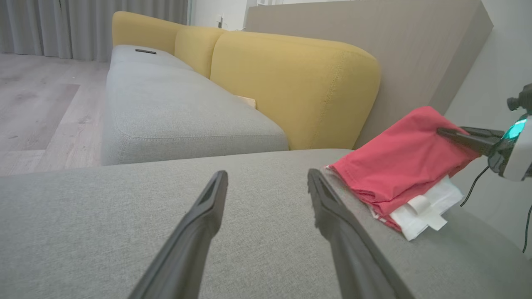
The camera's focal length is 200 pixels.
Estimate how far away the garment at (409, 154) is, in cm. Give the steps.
Real size ≈ 19.4 cm
Edges: (362, 200), (447, 120)
Size in the image = √((447 - 362)² + (200 - 120)²) = 117 px
Distance from the camera = focal length · real size / size in the image = 200 · 19.4 / 117 = 33.2 cm
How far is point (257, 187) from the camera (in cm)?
32.2
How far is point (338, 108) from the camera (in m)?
0.72
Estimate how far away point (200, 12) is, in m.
2.54
